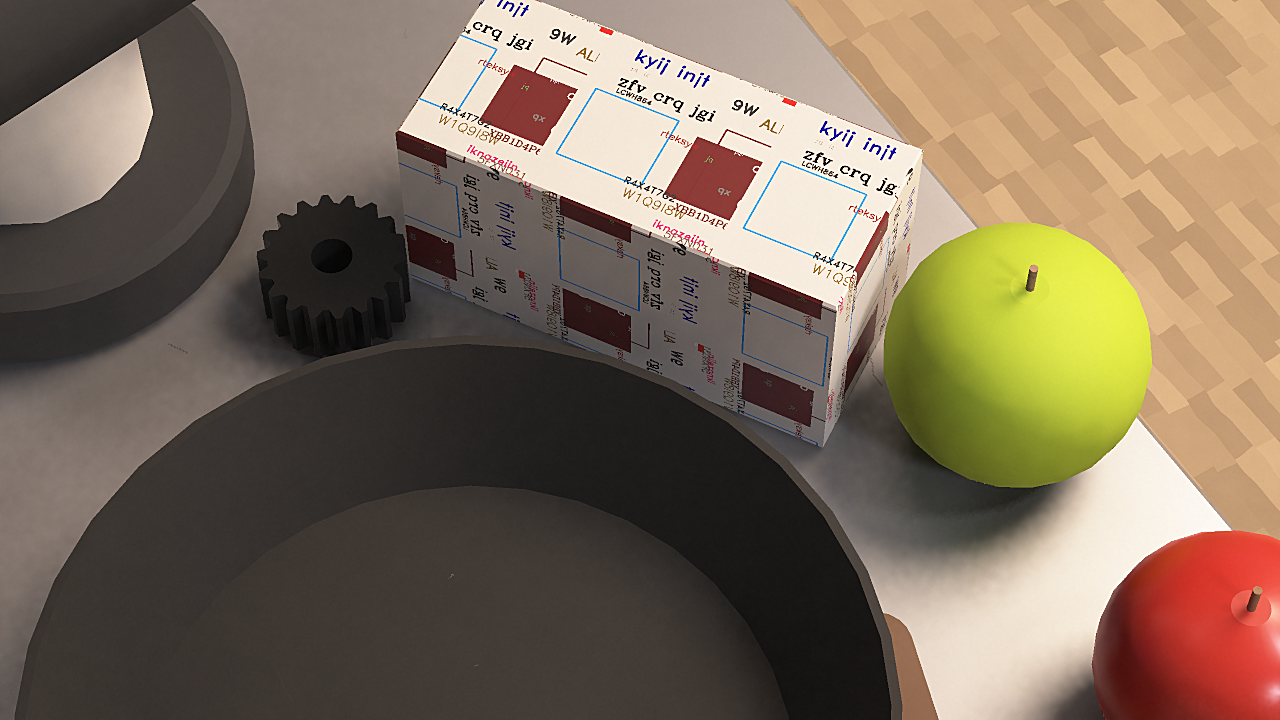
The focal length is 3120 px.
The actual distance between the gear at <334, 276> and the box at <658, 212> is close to 0.113 m.
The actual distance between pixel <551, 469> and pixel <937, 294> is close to 0.126 m.
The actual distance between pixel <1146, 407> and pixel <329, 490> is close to 1.098 m.
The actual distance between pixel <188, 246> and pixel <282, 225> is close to 0.030 m.
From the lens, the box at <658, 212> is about 0.893 m away.
